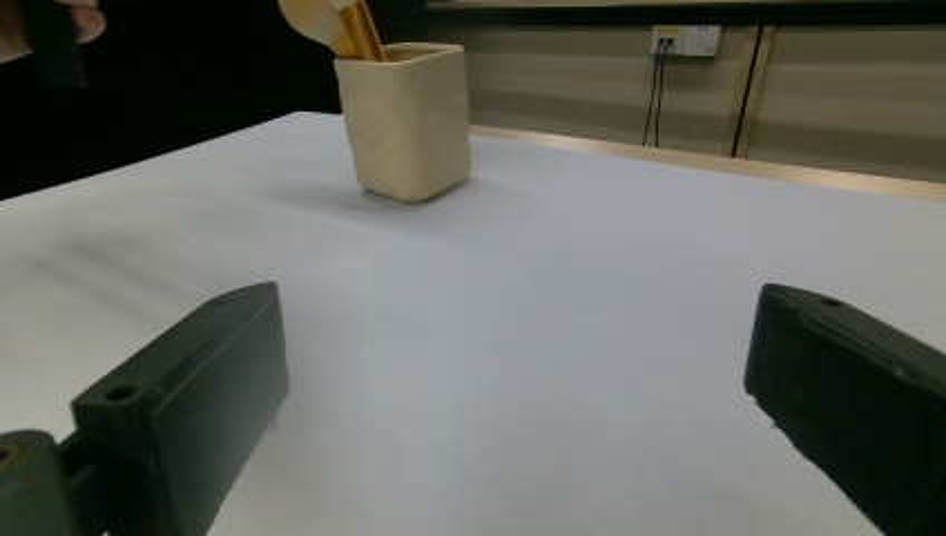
The breadth of the cup is about 10 centimetres.
The z-distance from the camera to the cup is 34 centimetres.
